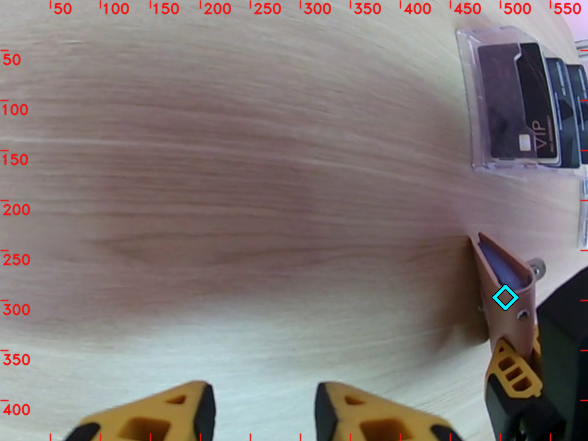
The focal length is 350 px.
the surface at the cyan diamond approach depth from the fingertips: 51 millimetres
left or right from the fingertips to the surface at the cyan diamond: Right
